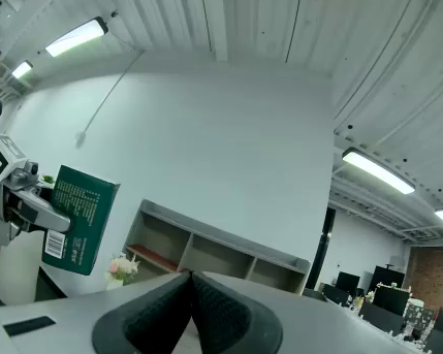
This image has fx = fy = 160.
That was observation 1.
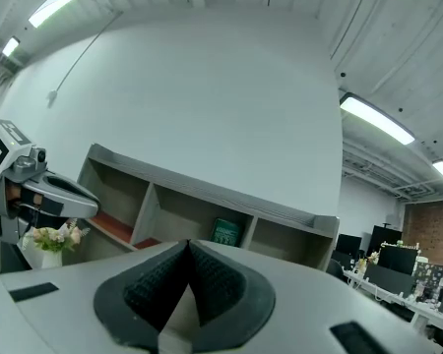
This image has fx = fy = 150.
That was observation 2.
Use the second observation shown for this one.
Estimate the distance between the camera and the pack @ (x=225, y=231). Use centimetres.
44.4 centimeters.
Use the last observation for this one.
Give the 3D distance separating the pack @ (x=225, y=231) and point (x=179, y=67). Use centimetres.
82.4 centimeters.
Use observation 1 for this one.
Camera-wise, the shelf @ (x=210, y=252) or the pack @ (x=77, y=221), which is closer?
The pack.
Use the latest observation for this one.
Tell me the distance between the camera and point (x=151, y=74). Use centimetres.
66.0 centimeters.
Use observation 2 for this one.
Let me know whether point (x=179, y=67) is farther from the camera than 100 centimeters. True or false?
False.
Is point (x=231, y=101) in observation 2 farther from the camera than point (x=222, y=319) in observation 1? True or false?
True.
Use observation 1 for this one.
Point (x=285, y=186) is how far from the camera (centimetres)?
92.0 centimeters.
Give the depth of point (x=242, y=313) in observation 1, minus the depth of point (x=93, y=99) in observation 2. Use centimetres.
-58.4 centimeters.
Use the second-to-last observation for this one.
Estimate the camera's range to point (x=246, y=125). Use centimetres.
107.2 centimeters.
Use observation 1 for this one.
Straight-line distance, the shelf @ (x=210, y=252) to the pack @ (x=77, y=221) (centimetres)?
74.0 centimeters.
